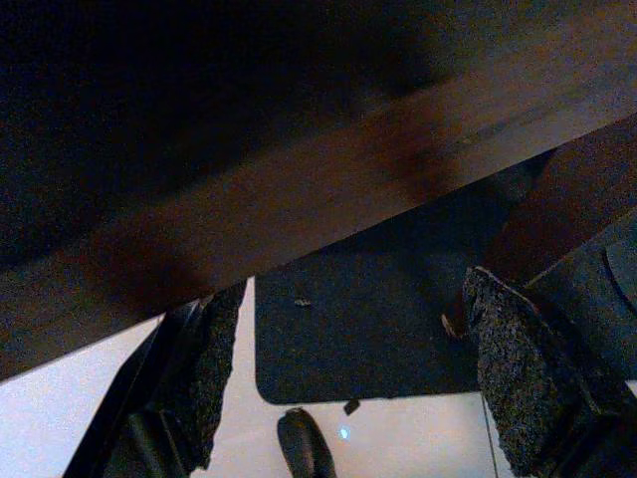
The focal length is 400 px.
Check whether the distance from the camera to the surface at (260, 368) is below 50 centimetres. nope
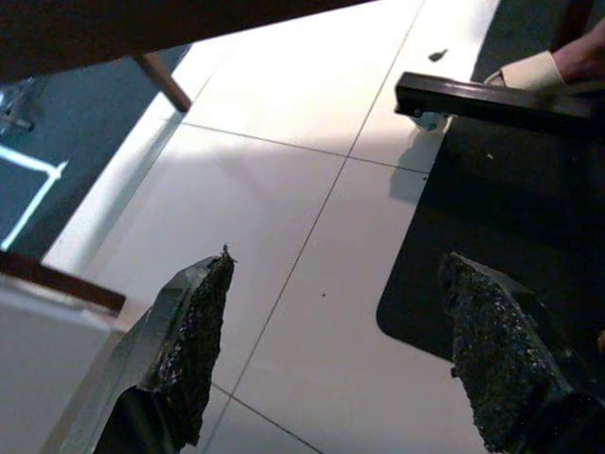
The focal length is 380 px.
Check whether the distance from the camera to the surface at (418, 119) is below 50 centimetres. nope
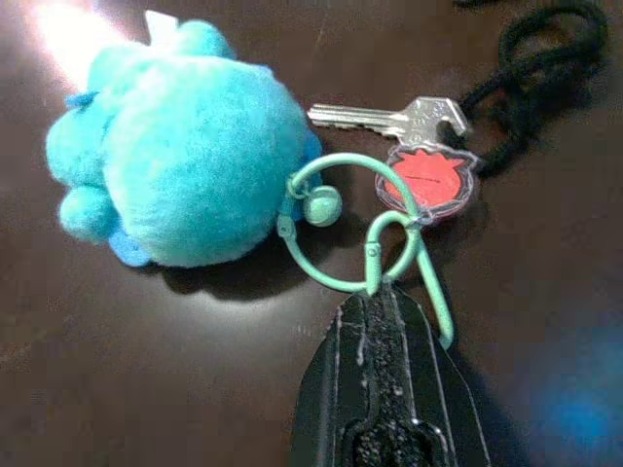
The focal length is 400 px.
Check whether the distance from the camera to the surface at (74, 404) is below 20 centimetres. yep
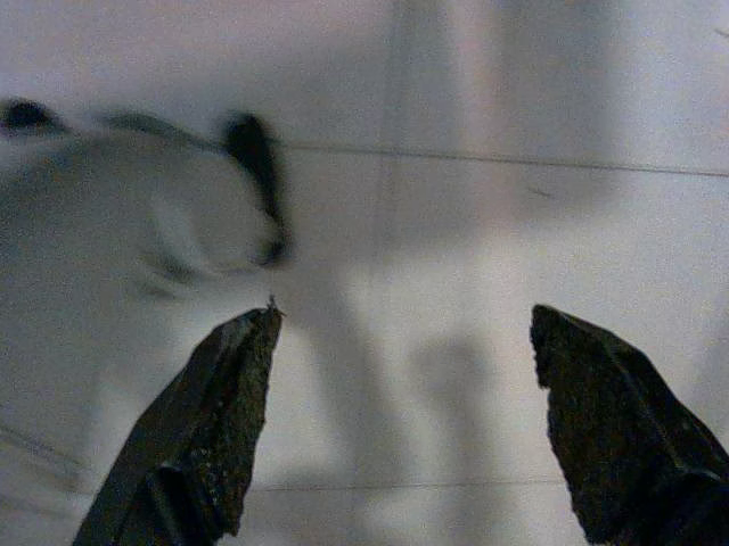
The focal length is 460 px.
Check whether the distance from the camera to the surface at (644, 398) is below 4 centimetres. nope
